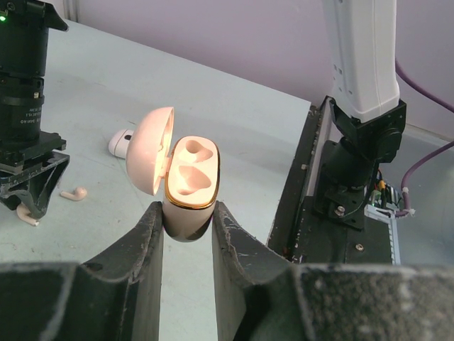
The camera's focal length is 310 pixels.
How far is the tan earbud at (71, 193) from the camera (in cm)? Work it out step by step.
Real size ≈ 3.2 cm
Opposite edges: (60, 193), (86, 193)
Apparent size = 86 − 60 = 26 px
Depth = focal length × real size ÷ apparent size = 310 × 3.2 ÷ 26 = 38.2 cm
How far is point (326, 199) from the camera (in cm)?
43.0
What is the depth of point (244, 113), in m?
0.601
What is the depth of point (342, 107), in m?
0.387
